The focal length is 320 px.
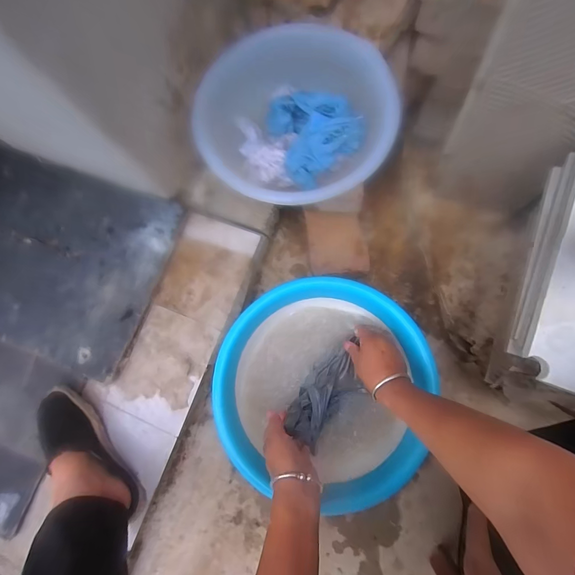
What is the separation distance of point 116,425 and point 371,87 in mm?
717

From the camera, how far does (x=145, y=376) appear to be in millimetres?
571

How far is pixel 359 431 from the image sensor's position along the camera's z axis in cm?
53.9

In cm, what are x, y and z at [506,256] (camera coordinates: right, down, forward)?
(39.5, -5.6, 58.5)

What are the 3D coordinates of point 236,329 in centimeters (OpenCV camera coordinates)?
(-8.4, 6.8, 52.8)

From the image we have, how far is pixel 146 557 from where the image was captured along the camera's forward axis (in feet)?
1.878

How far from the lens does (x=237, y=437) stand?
1.653ft

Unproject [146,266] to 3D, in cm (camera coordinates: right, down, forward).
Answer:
(-25.8, -3.9, 59.4)

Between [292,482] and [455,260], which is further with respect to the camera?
[455,260]

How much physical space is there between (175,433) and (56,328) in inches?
11.57

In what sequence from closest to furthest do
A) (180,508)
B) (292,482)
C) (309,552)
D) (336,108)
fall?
(309,552), (292,482), (336,108), (180,508)

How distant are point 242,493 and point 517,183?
0.719 m

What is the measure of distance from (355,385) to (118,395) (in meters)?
0.417

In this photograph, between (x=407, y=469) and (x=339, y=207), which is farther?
(x=339, y=207)

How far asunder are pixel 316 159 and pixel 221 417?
1.444ft

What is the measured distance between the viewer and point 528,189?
1.759 feet

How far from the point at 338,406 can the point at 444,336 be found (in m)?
0.242

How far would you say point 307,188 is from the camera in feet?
1.820

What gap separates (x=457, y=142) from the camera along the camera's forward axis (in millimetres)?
548

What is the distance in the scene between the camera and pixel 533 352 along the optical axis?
0.376m

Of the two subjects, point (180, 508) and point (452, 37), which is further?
point (180, 508)

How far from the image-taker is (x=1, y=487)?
0.554m

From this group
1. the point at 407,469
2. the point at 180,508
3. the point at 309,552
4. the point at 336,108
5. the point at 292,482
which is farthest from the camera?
the point at 180,508
